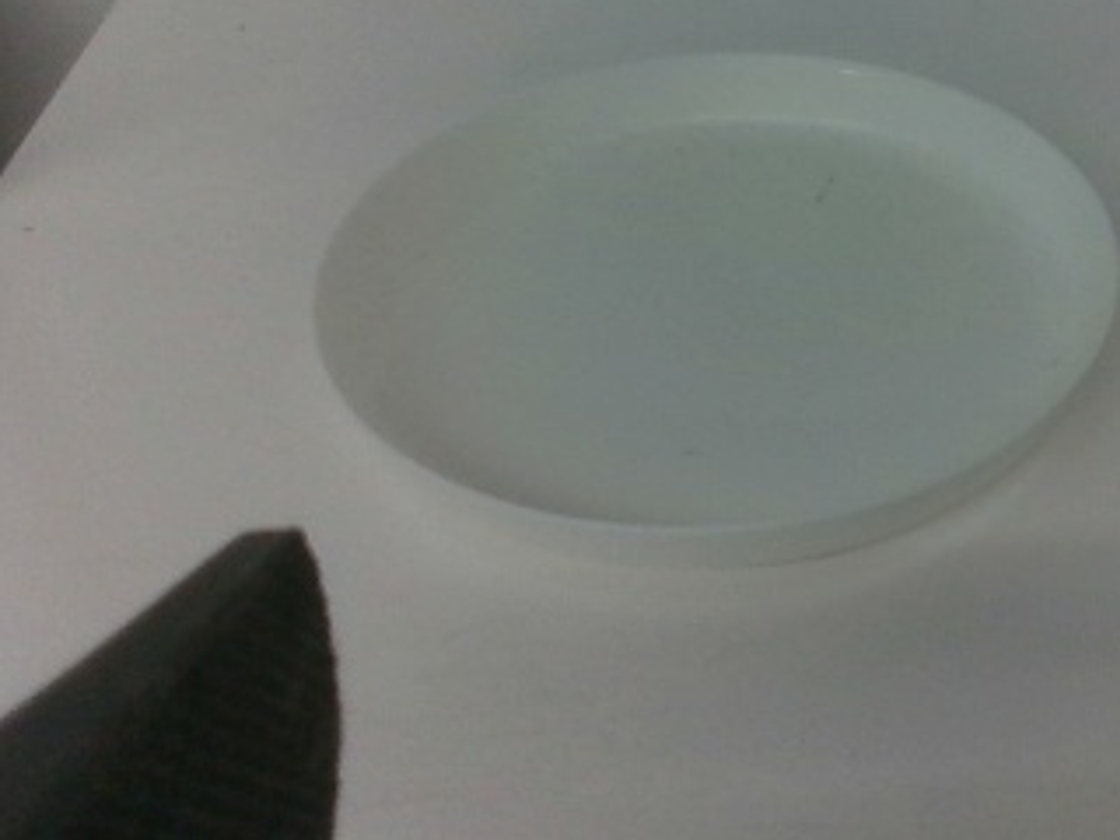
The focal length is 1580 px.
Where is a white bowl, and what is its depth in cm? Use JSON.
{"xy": [719, 292], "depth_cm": 39.1}
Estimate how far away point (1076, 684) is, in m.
0.290
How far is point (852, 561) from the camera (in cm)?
31.7
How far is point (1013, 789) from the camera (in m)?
0.272
